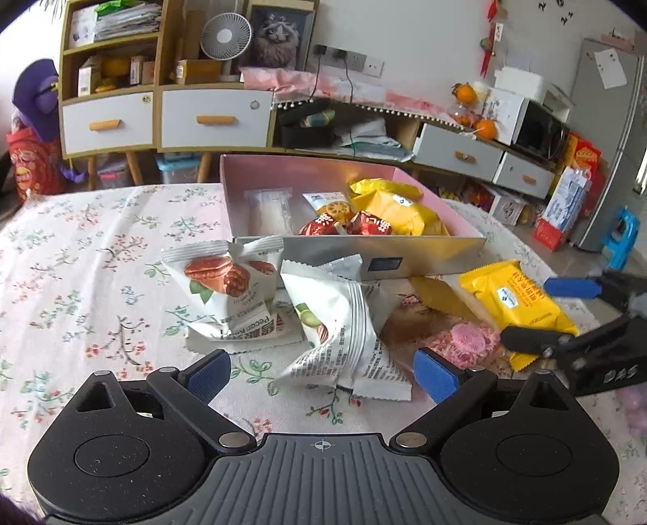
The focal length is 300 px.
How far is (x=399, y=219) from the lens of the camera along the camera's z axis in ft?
0.961

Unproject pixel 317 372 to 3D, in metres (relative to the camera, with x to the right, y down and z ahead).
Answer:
(-0.004, 0.048, 0.152)

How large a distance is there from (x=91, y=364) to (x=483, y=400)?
0.211 m

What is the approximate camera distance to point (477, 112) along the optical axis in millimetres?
1187

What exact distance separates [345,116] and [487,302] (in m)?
0.972

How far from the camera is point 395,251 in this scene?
24.4cm

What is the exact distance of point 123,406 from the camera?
0.063 m

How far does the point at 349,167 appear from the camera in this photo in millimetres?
391

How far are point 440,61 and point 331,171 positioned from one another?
122.6 cm

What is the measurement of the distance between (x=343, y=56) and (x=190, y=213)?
3.614 ft

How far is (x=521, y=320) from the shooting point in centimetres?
20.3

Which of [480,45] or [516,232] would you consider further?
[516,232]

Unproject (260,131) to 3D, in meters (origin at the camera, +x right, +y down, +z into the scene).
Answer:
(-0.209, -0.487, 0.891)

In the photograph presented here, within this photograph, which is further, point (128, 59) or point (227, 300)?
point (128, 59)

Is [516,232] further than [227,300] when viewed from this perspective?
Yes

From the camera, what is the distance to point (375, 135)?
104.1 cm

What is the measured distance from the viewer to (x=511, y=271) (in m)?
0.250
